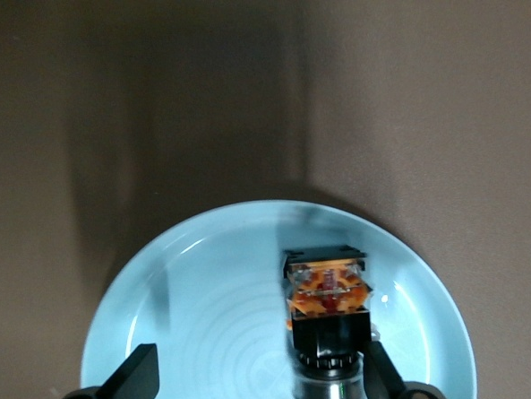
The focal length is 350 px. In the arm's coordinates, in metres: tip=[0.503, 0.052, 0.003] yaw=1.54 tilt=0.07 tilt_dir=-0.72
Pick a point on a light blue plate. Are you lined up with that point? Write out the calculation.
Light blue plate: at (198, 293)
Where the gripper would land: (264, 341)
Gap right in the image ≈ -0.032 m
Gap up in the image ≈ 0.026 m
Image right, in the arm's axes = (cos(yaw), sin(yaw)) = (cos(1.54), sin(1.54)) = (0.031, 1.000)
Image up, in the arm's axes = (-sin(yaw), cos(yaw)) = (-1.000, 0.031)
Move = gap right × image right + gap up × image up = -0.032 × (0.031, 1.000) + 0.026 × (-1.000, 0.031) = (-0.027, -0.031) m
Target = tip + move = (0.503, 0.052) + (-0.027, -0.031) = (0.476, 0.021) m
Distance to move = √((-0.027)² + (-0.031)²) = 0.041 m
Lined up (within 0.02 m)? 0.041 ≥ 0.02, so no
